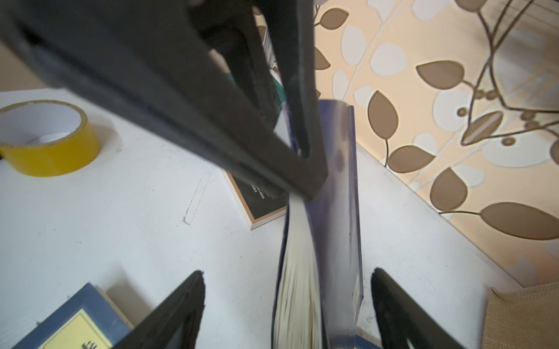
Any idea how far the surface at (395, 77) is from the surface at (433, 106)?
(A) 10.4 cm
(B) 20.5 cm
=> (A)
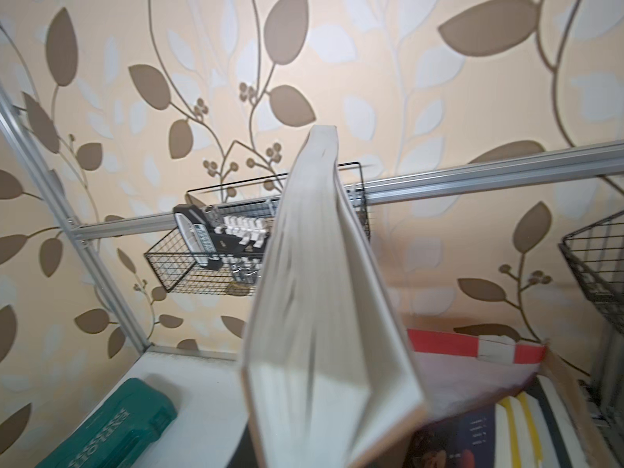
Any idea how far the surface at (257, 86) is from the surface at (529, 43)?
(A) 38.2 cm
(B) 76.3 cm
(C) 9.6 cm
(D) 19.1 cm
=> (A)
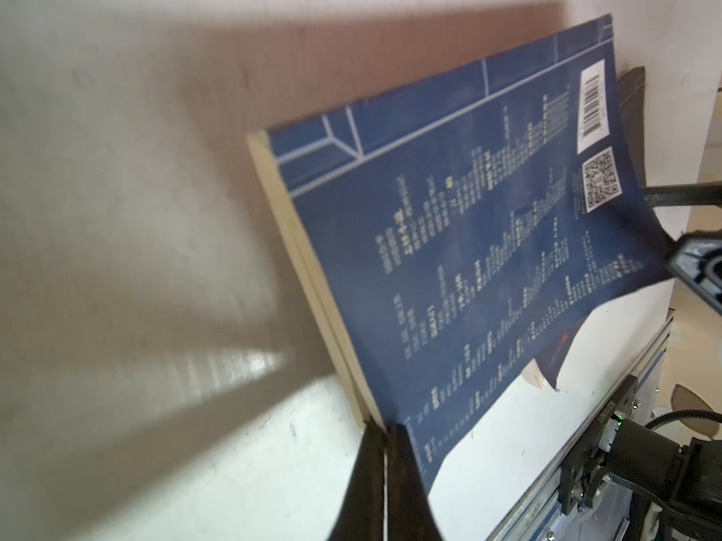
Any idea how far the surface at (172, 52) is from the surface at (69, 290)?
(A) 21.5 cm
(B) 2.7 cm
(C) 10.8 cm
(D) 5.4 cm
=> (D)
